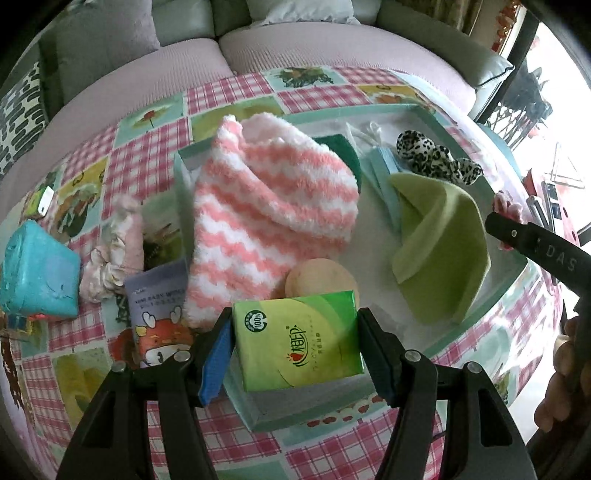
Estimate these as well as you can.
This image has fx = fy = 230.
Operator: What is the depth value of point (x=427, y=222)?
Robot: about 13.1cm
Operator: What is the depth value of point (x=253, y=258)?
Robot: about 13.7cm
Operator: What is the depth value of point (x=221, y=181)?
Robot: about 12.9cm
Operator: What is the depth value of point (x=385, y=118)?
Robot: about 22.4cm
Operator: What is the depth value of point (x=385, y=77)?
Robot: about 29.5cm
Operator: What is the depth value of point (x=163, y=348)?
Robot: about 11.9cm
